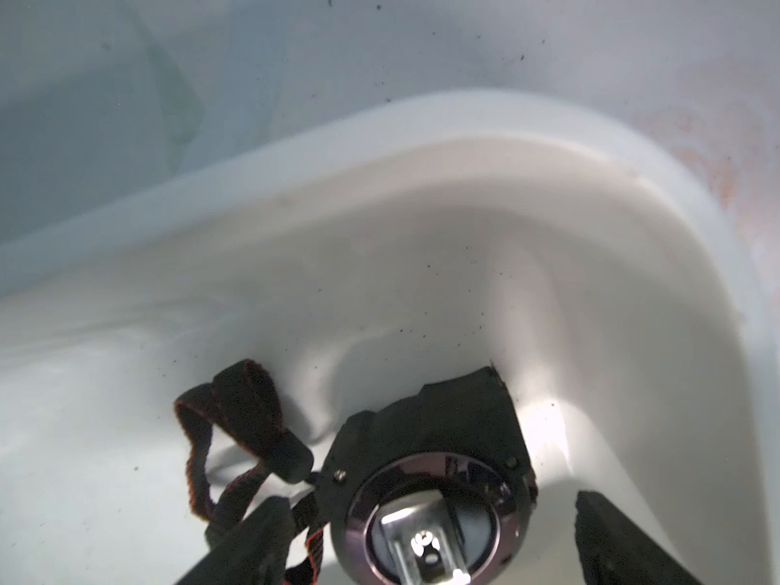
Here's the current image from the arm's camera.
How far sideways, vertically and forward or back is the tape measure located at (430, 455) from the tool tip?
0.1 cm to the left, 1.6 cm up, 0.1 cm forward

